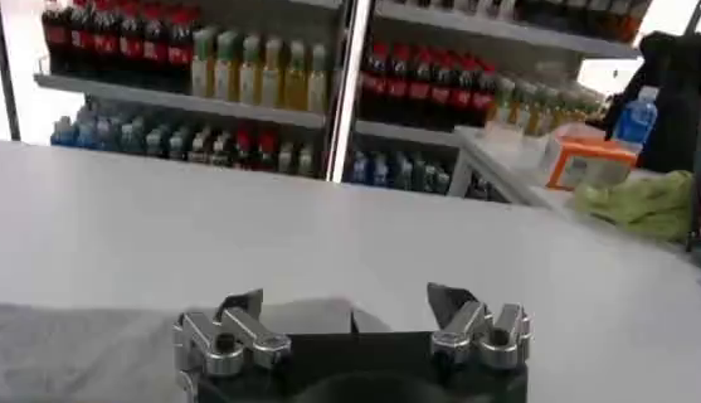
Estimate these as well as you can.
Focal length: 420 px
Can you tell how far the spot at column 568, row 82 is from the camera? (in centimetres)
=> 158.7cm
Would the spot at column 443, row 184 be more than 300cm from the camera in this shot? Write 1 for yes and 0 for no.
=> 0
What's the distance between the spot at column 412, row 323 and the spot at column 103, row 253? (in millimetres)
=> 288mm
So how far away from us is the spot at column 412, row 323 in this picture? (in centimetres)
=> 36.7cm
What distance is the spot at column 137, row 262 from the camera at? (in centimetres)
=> 37.2cm
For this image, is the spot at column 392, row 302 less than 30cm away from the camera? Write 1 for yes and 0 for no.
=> 0
